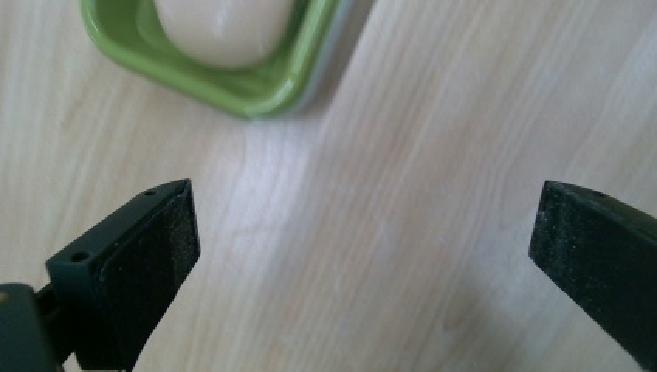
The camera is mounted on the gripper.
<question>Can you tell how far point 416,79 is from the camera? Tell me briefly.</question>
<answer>Point 416,79 lies at roughly 15.0 cm from the camera.</answer>
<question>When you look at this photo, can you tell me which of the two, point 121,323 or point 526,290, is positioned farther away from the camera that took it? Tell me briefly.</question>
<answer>Comparing point 121,323 with point 526,290, the object at greater depth is point 526,290.</answer>
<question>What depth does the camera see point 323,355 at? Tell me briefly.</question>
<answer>The estimated depth of point 323,355 from the camera is 18.1 cm.</answer>
